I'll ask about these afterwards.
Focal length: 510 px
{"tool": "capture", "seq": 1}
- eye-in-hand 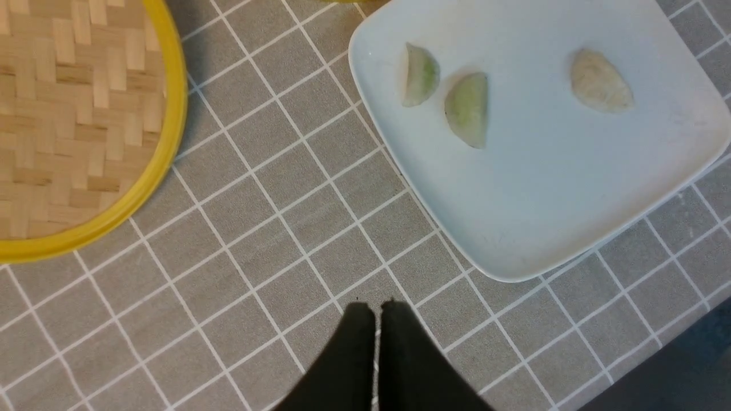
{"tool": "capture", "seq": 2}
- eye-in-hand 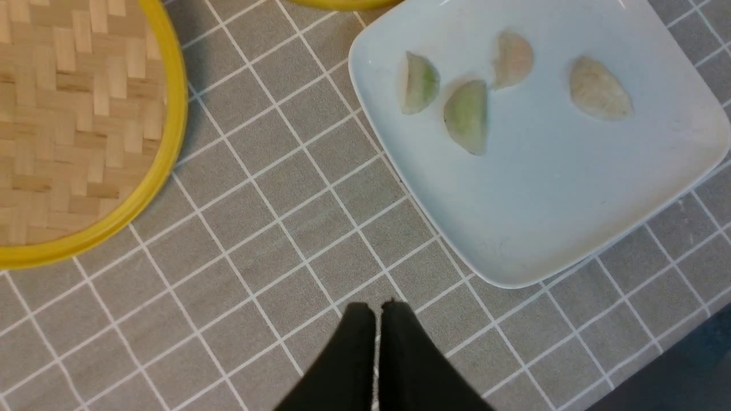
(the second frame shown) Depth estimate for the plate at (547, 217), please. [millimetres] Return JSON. {"estimate_mm": 399}
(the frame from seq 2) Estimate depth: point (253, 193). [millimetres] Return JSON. {"estimate_mm": 397}
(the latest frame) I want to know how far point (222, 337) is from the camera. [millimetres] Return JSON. {"estimate_mm": 385}
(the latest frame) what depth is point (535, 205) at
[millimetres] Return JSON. {"estimate_mm": 399}
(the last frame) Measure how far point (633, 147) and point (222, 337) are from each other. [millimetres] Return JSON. {"estimate_mm": 348}
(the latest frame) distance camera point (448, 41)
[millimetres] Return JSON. {"estimate_mm": 410}
